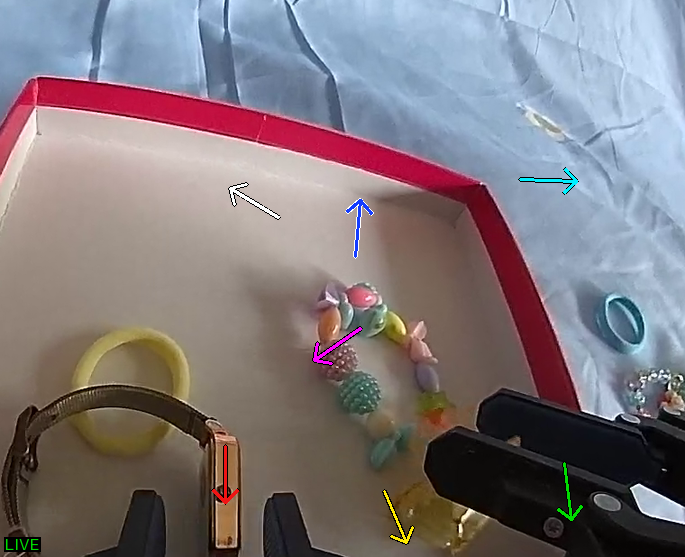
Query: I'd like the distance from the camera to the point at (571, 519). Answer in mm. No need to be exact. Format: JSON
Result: {"estimate_mm": 106}
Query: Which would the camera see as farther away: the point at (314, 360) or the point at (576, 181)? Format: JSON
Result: {"estimate": "point at (576, 181)"}
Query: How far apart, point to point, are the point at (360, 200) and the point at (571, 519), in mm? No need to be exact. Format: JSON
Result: {"estimate_mm": 173}
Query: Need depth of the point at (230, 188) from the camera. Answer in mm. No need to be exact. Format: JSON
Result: {"estimate_mm": 220}
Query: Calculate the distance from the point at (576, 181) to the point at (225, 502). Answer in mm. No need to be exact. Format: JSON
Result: {"estimate_mm": 338}
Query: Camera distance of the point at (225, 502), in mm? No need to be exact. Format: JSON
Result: {"estimate_mm": 116}
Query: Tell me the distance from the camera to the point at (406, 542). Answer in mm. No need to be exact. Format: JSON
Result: {"estimate_mm": 151}
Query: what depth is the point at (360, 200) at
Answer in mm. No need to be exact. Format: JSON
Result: {"estimate_mm": 250}
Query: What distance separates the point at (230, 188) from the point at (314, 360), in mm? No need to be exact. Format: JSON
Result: {"estimate_mm": 82}
